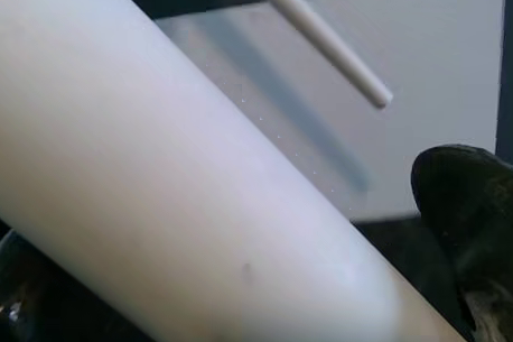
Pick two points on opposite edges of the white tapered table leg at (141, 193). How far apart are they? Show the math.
Actual size ≈ 3.1 cm
Opposite edges: (65, 268), (232, 104)
Size in pixels = √((232 - 65)² + (268 - 104)²) = 234 px
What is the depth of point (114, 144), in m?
0.055
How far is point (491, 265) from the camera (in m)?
0.067
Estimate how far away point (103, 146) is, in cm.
5.5
